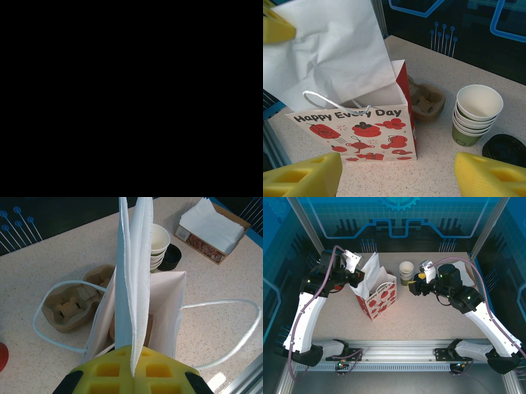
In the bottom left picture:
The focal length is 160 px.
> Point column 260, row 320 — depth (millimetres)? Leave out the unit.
507
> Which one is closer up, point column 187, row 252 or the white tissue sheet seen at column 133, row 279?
white tissue sheet seen at column 133, row 279
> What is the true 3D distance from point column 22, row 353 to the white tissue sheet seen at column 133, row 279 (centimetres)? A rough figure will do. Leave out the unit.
47
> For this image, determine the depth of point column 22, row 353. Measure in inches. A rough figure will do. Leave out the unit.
16
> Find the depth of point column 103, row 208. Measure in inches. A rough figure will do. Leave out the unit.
24
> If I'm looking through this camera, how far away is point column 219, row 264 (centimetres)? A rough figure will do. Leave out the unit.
58
